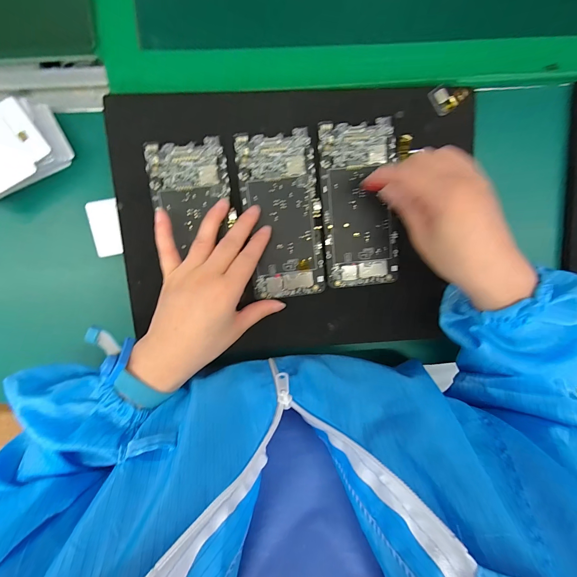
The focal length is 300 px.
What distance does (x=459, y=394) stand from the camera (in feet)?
0.973

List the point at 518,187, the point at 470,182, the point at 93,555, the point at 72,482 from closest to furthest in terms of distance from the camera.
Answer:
1. the point at 93,555
2. the point at 470,182
3. the point at 72,482
4. the point at 518,187

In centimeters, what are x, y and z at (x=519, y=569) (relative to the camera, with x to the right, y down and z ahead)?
(11.7, 14.2, 14.9)

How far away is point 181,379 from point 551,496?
0.888 ft

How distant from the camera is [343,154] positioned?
28.2cm

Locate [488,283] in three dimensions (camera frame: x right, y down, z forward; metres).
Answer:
(0.148, -0.004, 0.218)

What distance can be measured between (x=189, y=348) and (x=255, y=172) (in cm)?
17.1

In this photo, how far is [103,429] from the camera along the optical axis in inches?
9.04

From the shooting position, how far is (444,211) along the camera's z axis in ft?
0.695

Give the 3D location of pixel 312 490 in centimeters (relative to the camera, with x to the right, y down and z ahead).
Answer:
(1.5, 12.9, 18.9)

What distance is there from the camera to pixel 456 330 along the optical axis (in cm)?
26.1

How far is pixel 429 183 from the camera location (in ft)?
0.708

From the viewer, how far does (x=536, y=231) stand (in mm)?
362

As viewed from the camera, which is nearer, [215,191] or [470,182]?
[470,182]

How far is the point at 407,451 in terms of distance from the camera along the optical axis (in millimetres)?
206

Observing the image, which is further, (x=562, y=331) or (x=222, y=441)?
(x=562, y=331)

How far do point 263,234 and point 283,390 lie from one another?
13.9 cm

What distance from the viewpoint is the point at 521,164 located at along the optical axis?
1.195 feet

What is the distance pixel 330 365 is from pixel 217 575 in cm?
16.7

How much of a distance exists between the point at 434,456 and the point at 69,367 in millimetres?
310

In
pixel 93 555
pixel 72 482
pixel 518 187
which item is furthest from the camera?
pixel 518 187

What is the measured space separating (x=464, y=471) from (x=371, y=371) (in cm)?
9.6
